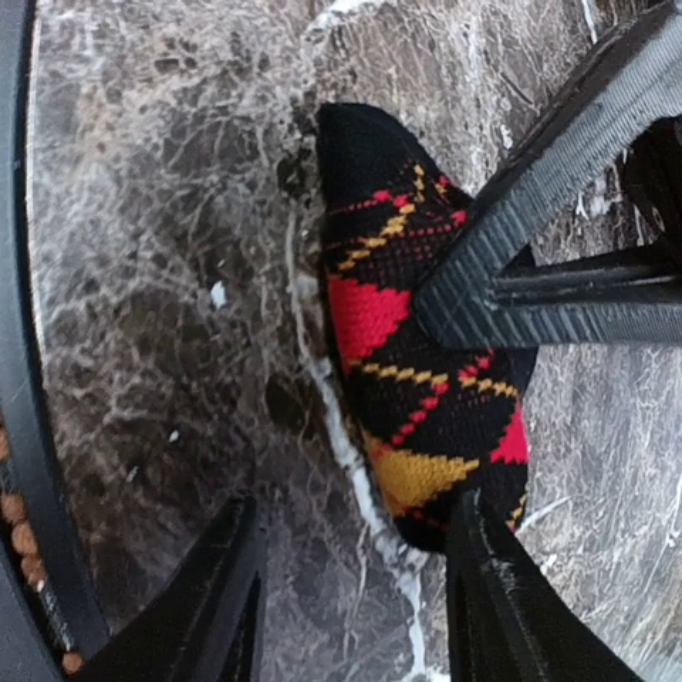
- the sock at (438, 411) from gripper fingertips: 3.0 centimeters
